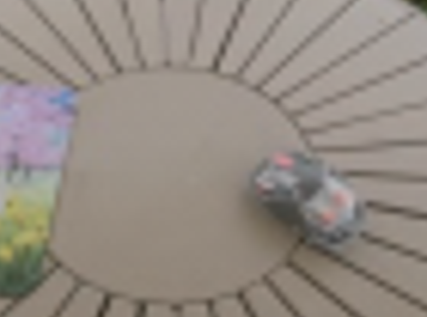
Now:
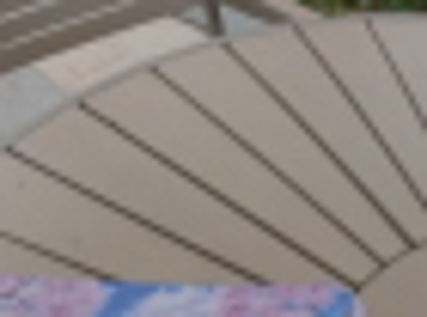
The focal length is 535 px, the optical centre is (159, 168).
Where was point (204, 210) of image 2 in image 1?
[6, 49]
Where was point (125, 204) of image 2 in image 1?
out of view
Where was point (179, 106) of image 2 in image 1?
out of view
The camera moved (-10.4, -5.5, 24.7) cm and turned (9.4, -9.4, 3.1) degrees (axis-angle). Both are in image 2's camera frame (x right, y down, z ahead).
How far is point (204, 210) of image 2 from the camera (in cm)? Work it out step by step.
Match in image 1: (6, 49)
Lens distortion: too large to triangulate
Estimated depth ≈ 34.2 cm
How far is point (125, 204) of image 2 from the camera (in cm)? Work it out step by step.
Match in image 1: out of view, so can't triangulate
Estimated depth ≈ 35.7 cm
